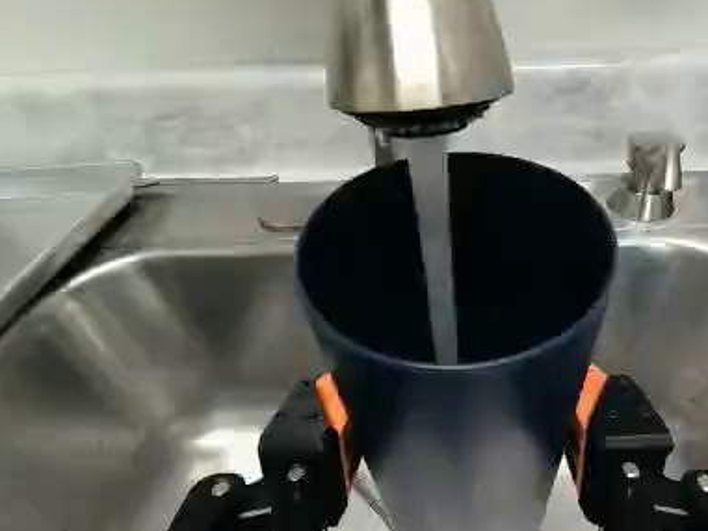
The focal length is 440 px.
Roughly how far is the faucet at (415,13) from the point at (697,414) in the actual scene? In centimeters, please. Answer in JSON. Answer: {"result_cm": 38.8}
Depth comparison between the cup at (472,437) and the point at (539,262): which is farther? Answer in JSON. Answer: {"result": "point at (539,262)"}
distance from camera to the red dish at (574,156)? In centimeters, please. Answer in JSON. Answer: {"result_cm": null}
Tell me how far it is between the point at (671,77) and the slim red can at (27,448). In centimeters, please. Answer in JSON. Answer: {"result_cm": null}
